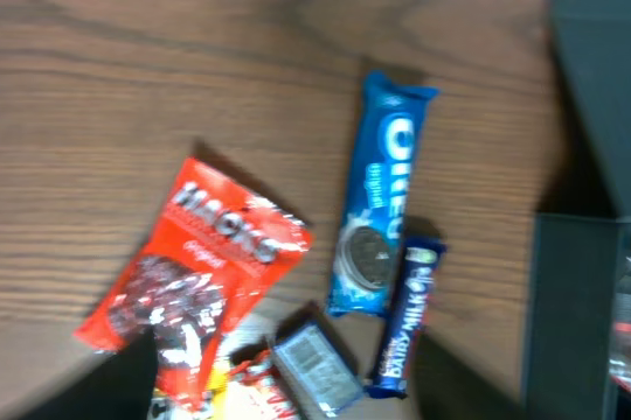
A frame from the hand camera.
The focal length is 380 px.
Q1. which way to nudge the arm for the blue Oreo packet at 394,106, left or right
A1. right

Q2. which way to nudge the arm for the red packet at 228,243, left or right
A2. left

Q3. Tell me the along-axis distance from the gripper's tips to the red packet at 228,243. Report lengths in cm.
A3. 17.6

Q4. How far into the scene is the blue Oreo packet at 394,106, counting from the camera (cm)?
A4. 27.0

Q5. Teleop check: in the wrist view, should I jog up or down to line up with the blue Oreo packet at 394,106, and how far (cm)? Count down as positive.
A5. -2.0

